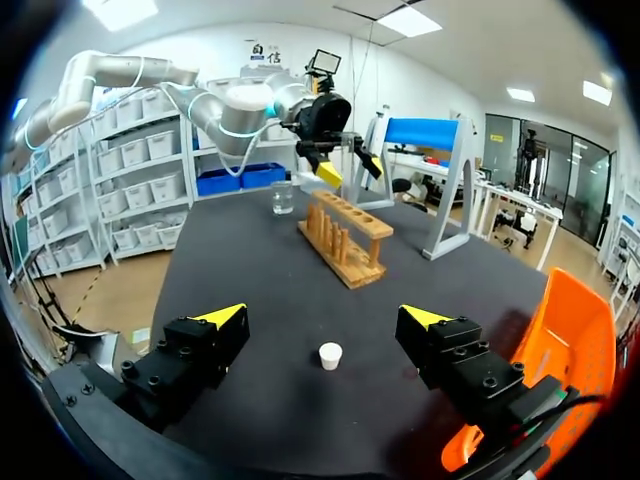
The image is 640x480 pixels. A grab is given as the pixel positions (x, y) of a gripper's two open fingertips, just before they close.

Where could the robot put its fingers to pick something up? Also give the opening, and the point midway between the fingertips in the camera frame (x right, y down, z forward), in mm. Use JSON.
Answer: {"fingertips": [[309, 360], [350, 361]], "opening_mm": 41, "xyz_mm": [6, 129, 186]}

